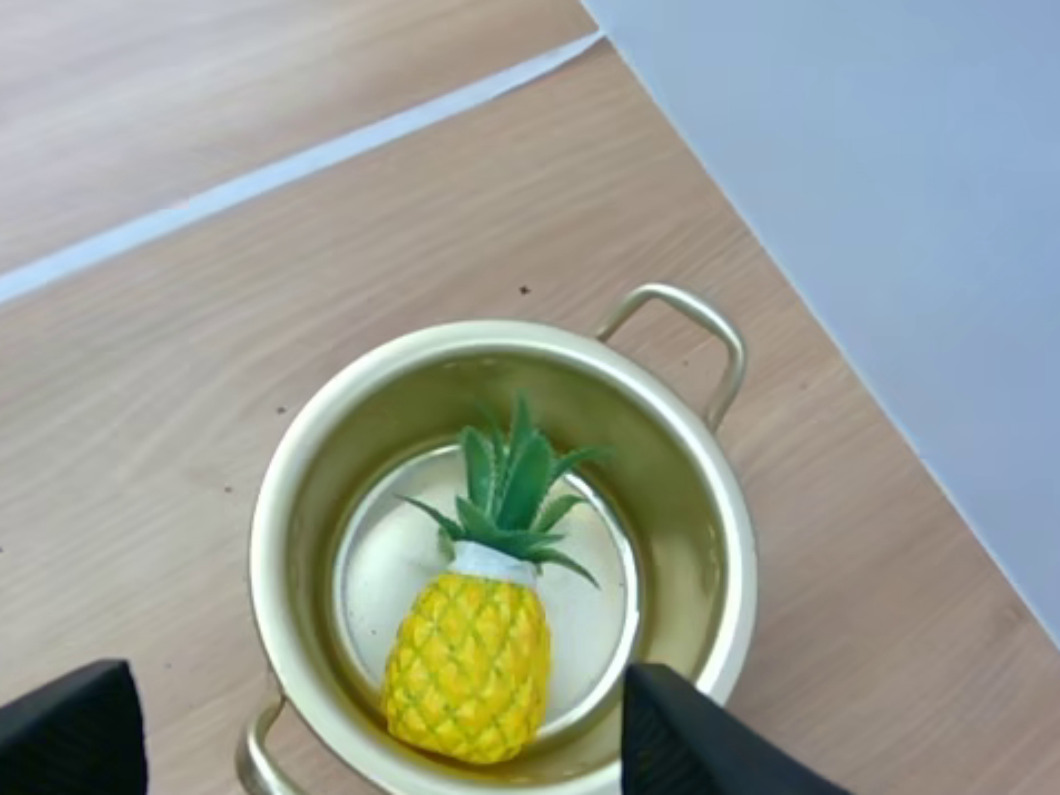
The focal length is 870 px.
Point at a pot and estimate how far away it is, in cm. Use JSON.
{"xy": [344, 553], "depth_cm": 33.6}
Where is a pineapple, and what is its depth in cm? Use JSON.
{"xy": [470, 658], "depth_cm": 27.8}
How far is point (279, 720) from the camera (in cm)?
32.0
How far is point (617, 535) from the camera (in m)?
0.352
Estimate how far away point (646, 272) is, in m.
0.400
